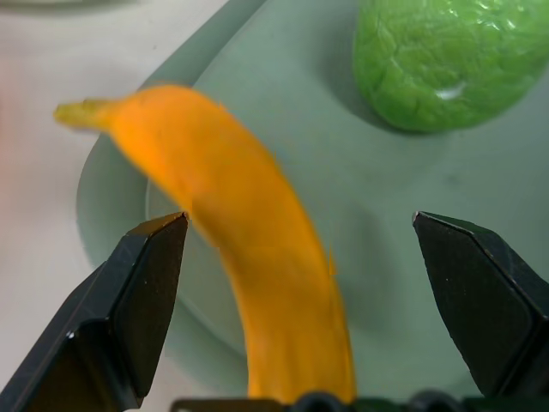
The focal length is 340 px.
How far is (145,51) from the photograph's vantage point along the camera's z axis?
0.164m

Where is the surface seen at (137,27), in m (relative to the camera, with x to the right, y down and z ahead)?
(-0.068, -0.090, 0.169)

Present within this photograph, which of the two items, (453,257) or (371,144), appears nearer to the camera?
(453,257)

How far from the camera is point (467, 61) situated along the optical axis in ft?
0.344

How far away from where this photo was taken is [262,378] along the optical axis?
95mm

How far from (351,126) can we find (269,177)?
0.059 meters

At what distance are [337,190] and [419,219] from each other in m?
0.042

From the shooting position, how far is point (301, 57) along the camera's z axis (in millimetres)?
164

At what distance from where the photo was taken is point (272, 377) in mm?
94

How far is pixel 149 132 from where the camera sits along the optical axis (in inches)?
4.49

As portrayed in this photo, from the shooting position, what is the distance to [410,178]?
14.1 cm

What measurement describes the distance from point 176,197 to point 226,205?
0.019 metres

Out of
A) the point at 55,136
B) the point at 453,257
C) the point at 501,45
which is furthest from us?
the point at 55,136

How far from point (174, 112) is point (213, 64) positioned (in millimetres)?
58

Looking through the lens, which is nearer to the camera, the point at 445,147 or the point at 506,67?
the point at 506,67

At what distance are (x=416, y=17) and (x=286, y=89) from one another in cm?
6.5

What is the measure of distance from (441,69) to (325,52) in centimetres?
7.2

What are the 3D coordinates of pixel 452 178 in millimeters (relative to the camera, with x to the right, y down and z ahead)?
(75, -12, 141)

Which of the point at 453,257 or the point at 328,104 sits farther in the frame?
the point at 328,104

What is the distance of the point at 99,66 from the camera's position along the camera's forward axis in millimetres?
159

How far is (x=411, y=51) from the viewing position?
0.351 feet

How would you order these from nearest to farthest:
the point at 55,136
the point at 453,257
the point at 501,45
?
the point at 453,257 < the point at 501,45 < the point at 55,136

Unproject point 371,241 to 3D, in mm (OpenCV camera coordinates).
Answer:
(37, 13, 130)
